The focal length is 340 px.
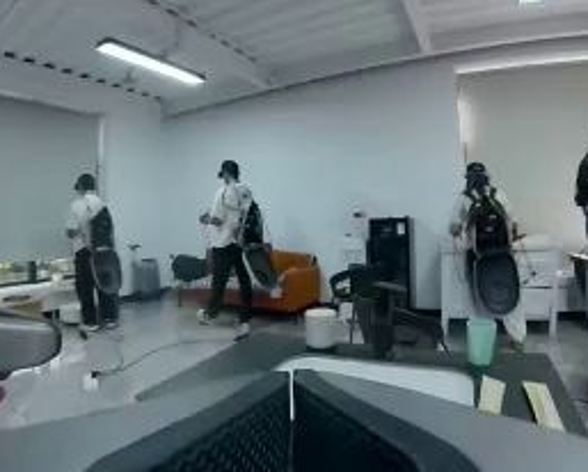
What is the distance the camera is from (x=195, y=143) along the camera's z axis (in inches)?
179.31

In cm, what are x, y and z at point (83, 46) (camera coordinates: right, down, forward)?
(-214.8, -186.4, 288.2)

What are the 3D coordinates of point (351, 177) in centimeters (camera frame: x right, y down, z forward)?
(61.5, -62.3, 364.2)

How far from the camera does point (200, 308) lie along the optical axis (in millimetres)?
4040

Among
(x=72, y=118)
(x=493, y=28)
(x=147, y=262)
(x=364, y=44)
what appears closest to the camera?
(x=493, y=28)

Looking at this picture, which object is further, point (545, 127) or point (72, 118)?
point (72, 118)

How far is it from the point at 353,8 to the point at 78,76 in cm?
330.8

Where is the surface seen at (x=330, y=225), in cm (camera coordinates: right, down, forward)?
(40.1, -10.9, 378.3)

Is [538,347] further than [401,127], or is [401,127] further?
[401,127]

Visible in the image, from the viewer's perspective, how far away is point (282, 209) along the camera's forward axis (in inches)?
158.42

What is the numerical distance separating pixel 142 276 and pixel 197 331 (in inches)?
62.34

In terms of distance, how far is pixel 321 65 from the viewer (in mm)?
3514

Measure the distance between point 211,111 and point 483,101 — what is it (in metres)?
3.351

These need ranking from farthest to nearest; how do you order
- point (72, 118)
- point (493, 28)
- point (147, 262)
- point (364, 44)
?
point (147, 262)
point (72, 118)
point (364, 44)
point (493, 28)

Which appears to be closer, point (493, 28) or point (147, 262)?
point (493, 28)

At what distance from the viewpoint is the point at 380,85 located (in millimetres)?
3428

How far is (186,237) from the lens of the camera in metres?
4.720

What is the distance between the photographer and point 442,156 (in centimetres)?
322.9

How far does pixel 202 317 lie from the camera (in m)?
3.549

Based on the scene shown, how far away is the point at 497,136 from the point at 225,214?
2.759 meters

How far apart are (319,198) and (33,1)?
3295mm

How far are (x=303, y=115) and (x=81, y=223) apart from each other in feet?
8.638

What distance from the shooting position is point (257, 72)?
3599 mm
